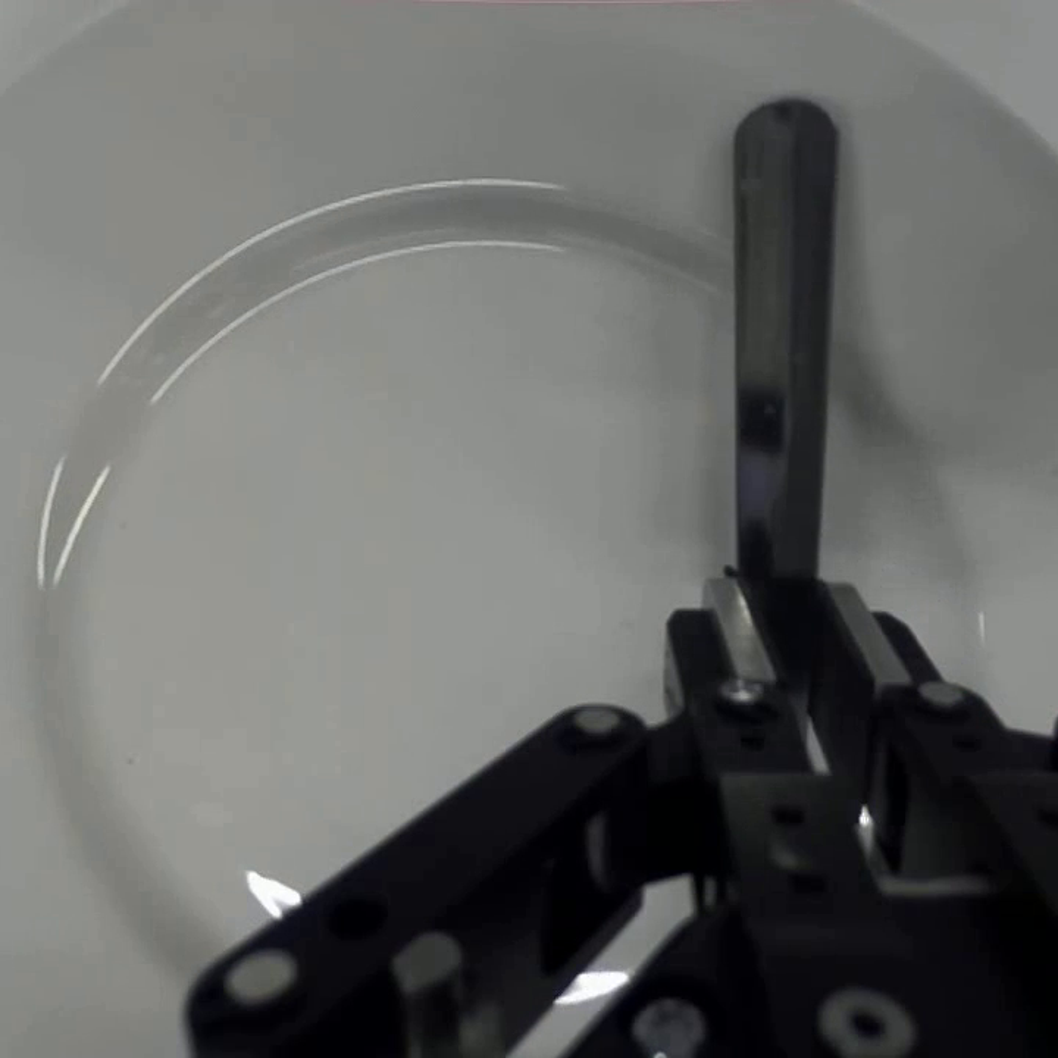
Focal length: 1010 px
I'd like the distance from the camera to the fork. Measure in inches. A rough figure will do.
7 inches
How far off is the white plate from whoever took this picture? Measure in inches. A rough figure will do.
8 inches
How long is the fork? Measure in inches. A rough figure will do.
3 inches
